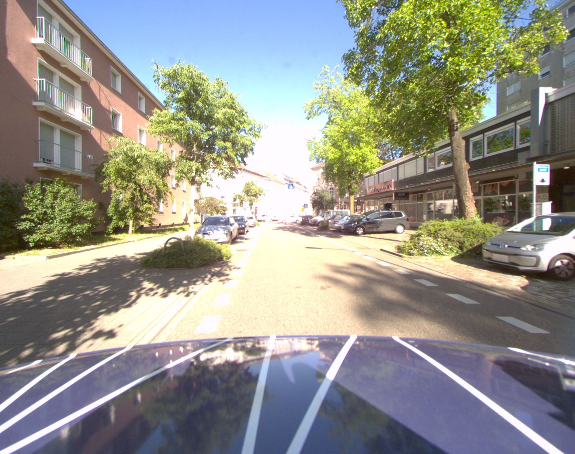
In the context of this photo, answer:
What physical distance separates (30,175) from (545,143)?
24.7 m

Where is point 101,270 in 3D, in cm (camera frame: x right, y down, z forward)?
(-561, 129, 691)

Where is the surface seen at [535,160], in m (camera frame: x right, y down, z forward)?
(12.97, -3.54, 13.25)

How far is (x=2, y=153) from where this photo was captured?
28.6ft

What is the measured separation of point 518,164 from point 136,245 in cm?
2119

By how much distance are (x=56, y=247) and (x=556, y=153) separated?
23.5 m

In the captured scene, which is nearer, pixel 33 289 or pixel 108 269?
pixel 33 289

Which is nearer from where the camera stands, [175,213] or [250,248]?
[250,248]

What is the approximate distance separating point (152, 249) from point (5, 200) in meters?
5.09

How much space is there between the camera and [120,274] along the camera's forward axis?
254 inches

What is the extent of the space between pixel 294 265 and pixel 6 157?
12.4 m

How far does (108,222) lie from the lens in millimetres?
14441

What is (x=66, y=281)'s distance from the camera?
5.66 metres

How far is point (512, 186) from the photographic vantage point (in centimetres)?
1450

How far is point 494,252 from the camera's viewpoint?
6648mm

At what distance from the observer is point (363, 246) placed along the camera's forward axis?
12.5 m

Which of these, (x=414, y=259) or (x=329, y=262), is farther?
(x=414, y=259)

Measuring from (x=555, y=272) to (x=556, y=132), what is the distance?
11.4m

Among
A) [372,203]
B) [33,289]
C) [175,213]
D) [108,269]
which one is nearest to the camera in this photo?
[33,289]

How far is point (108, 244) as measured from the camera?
36.6ft

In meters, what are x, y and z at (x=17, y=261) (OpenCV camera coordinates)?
(-8.82, 1.13, 7.30)

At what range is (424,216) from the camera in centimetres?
2241

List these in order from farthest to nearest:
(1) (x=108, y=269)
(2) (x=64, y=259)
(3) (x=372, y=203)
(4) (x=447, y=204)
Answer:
(3) (x=372, y=203) → (4) (x=447, y=204) → (2) (x=64, y=259) → (1) (x=108, y=269)
